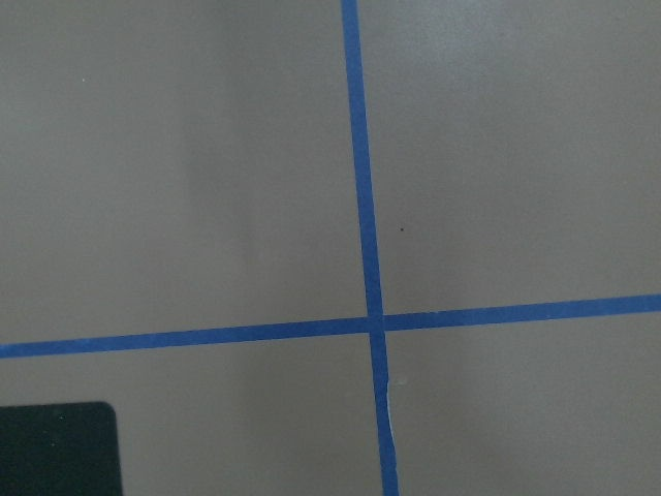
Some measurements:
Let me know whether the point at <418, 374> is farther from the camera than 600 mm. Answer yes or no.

no

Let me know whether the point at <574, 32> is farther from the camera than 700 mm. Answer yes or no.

no

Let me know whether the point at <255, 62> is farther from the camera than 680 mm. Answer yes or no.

no

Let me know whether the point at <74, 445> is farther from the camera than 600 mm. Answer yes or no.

no

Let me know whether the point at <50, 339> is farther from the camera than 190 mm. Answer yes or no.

yes

